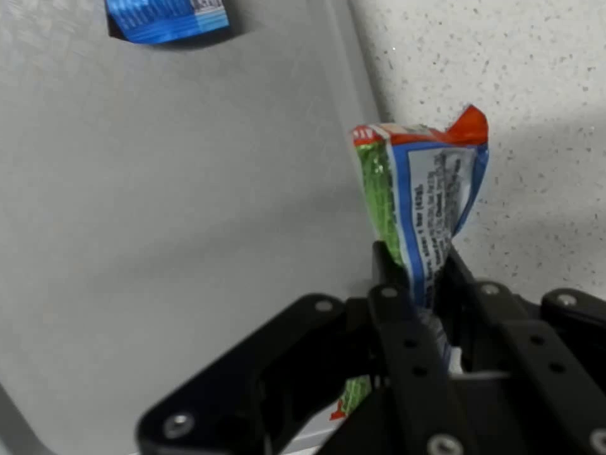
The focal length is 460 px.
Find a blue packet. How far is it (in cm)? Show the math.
Location: (156, 21)
Edge pixels: (115, 22), (228, 22)
Size in pixels = 228 − 115 = 113 px
Actual size ≈ 5.1 cm
Distance = focal length × actual size / size in pixels = 460 × 5.1 / 113 = 20.8 cm
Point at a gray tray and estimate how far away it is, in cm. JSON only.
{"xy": [141, 200], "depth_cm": 26.6}
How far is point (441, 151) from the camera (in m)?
0.136
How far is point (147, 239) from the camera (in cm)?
27.4
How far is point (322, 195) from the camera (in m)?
0.268
